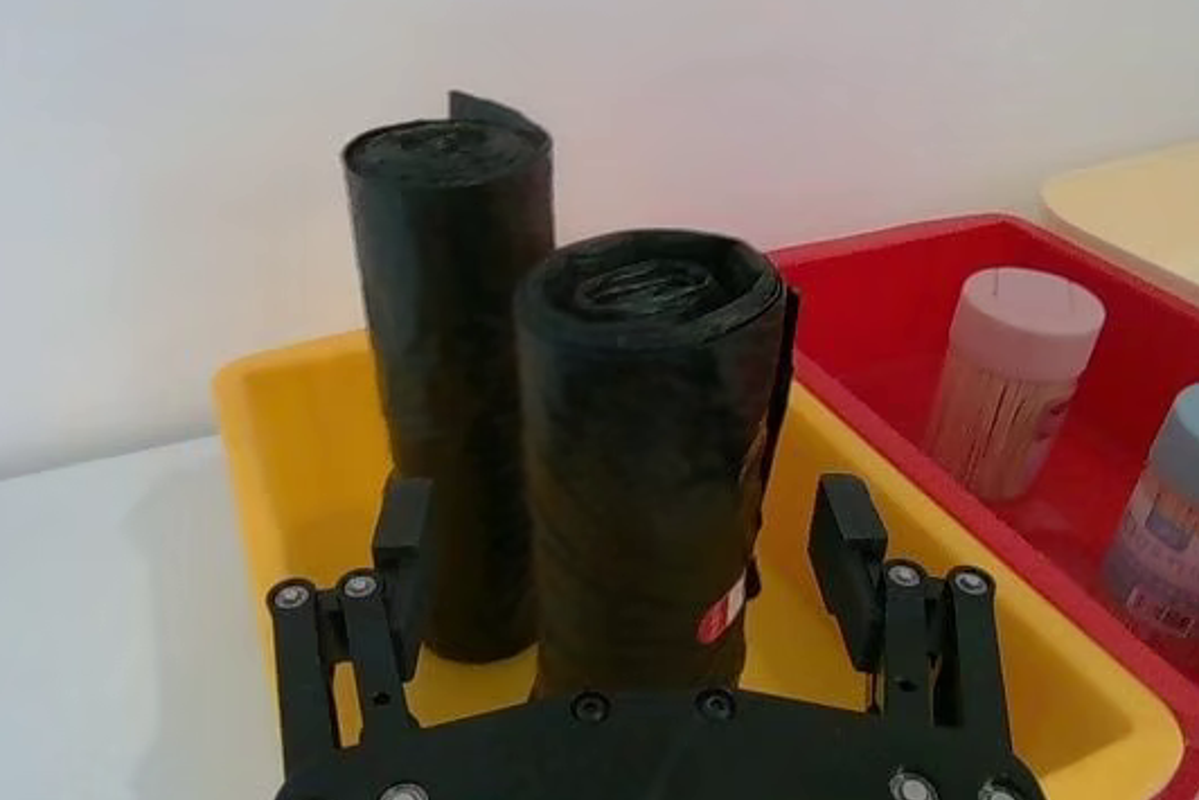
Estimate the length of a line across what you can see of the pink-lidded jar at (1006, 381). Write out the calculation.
Real span ≈ 4.7 cm
Edges: (946, 357), (1068, 406)
Apparent span = √((1068 - 946)² + (406 - 357)²) = 131 px
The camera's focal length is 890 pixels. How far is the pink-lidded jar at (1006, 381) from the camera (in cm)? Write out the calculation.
Distance = focal length × real span / apparent span = 890 × 4.7 / 131 = 31.9 cm
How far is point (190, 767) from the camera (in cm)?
25.6
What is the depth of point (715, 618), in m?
0.18
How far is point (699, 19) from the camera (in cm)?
39.1
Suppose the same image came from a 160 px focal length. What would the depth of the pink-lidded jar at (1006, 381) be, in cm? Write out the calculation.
Distance = focal length × real span / apparent span = 160 × 4.7 / 131 = 5.7 cm
